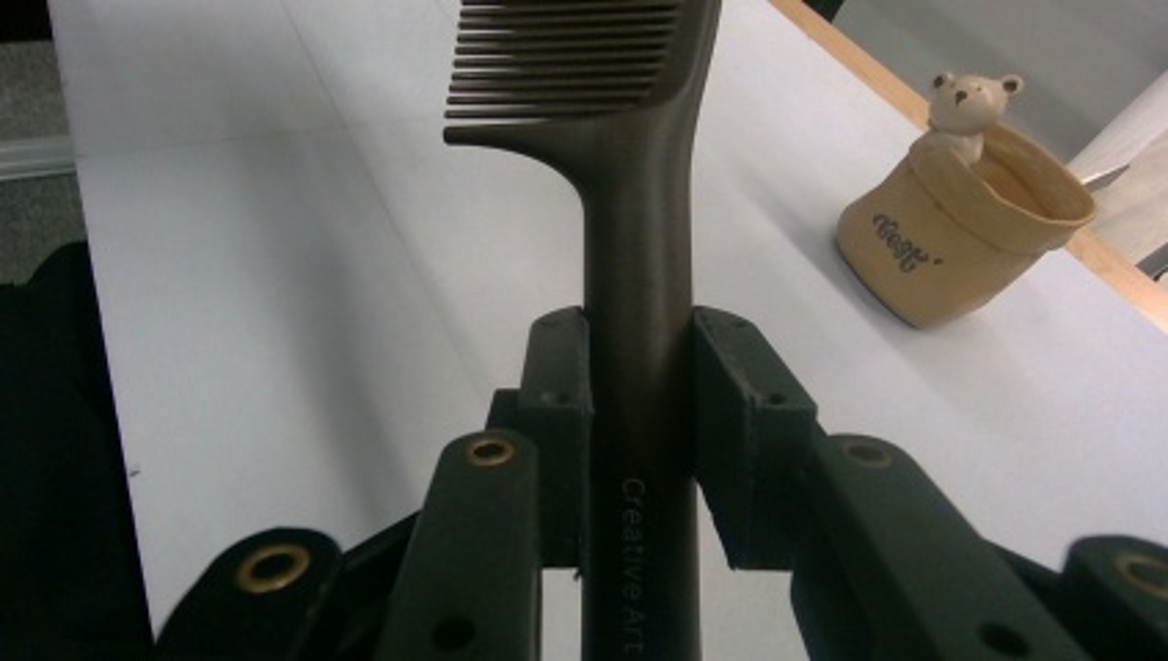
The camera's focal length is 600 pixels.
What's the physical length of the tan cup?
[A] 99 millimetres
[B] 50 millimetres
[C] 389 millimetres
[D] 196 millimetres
A
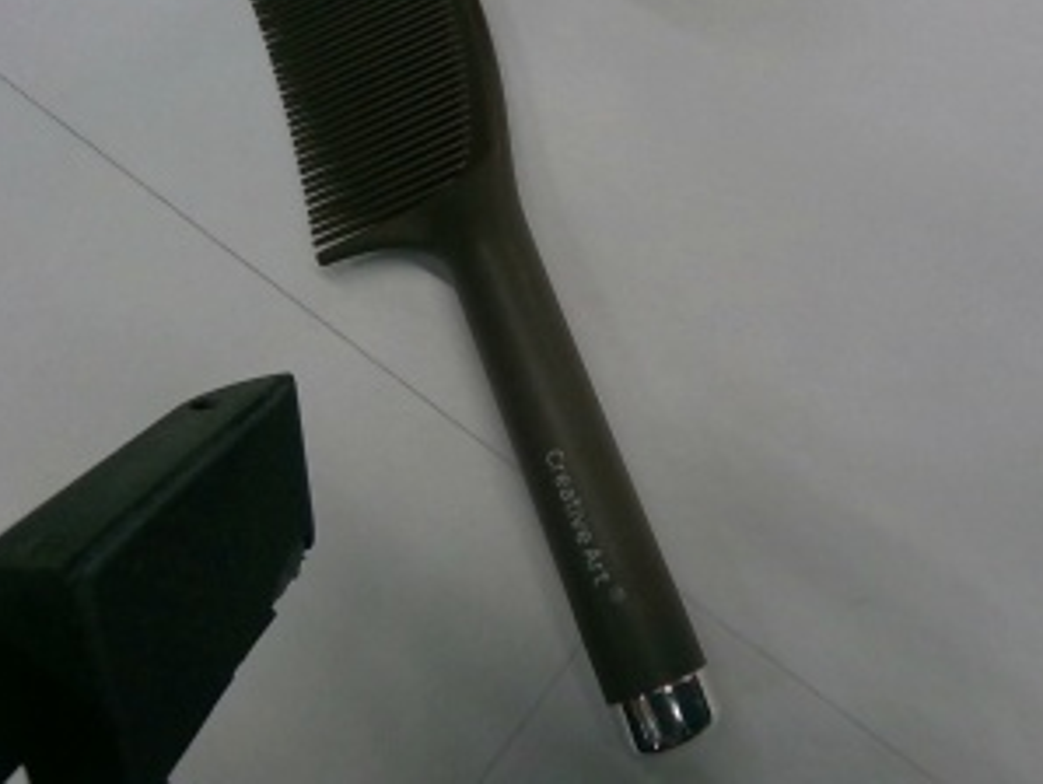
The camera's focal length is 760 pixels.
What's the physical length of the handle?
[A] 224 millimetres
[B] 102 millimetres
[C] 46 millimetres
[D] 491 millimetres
B
